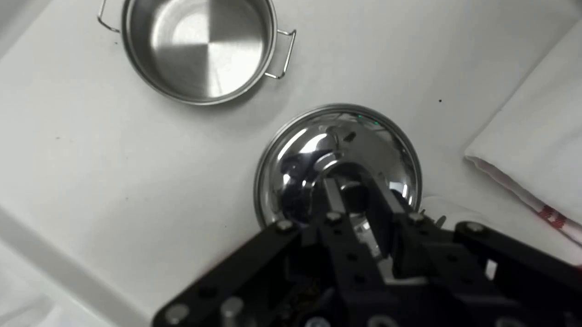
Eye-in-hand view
The actual distance between point (490, 210) and the pot located at (203, 48) is close to 269 millimeters.
From the lens, the pot located at (203, 48) is about 257 millimeters away.
The estimated depth of point (171, 219) from the camera is 268 millimeters.
The scene depth at point (234, 29) is 257 millimeters.
Point (104, 12) appears at a camera distance of 255 millimeters.
Point (96, 282) lies at roughly 267 millimeters from the camera.
Point (234, 29) and point (570, 218) sit about 304 millimeters from each other.
